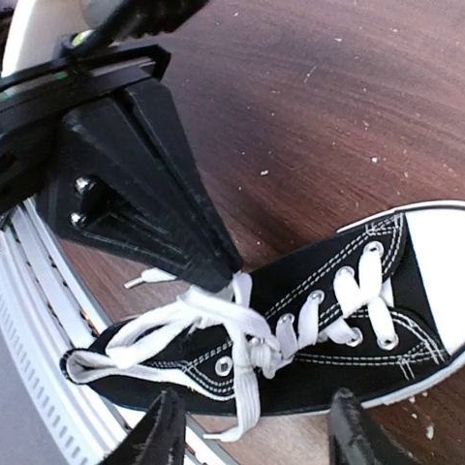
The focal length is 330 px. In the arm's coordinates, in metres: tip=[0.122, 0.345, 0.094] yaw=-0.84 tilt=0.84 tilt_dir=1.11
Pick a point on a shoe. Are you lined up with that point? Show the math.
Shoe: pixel (382, 307)
Going straight down, the gripper lands at: (305, 384)
Error right in the image ~ 0.039 m
Error up in the image ~ 0.033 m
Image right, in the arm's axes = (cos(yaw), sin(yaw)) = (cos(-0.84), sin(-0.84)) = (0.667, -0.745)
Image up, in the arm's axes = (-sin(yaw), cos(yaw)) = (0.745, 0.667)
Move = error right * image right + error up * image up = 0.039 * (0.667, -0.745) + 0.033 * (0.745, 0.667) = (0.051, -0.007) m
New position = tip + move = (0.122, 0.345) + (0.051, -0.007) = (0.173, 0.338) m
Length of the move = sqrt(0.051**2 + (-0.007)**2) = 0.051 m
Lined up (within 0.02 m)? 0.051 >= 0.02, so no
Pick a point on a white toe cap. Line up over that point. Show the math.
White toe cap: pixel (461, 247)
Going straight down, the gripper lands at: (305, 384)
Error right in the image ~ 0.078 m
Error up in the image ~ 0.055 m
Image right, in the arm's axes = (cos(yaw), sin(yaw)) = (cos(-0.84), sin(-0.84)) = (0.667, -0.745)
Image up, in the arm's axes = (-sin(yaw), cos(yaw)) = (0.745, 0.667)
Move = error right * image right + error up * image up = 0.078 * (0.667, -0.745) + 0.055 * (0.745, 0.667) = (0.093, -0.021) m
New position = tip + move = (0.122, 0.345) + (0.093, -0.021) = (0.215, 0.324) m
Length of the move = sqrt(0.093**2 + (-0.021)**2) = 0.095 m
Lined up to begin with (within 0.02 m)? 0.095 >= 0.02, so no
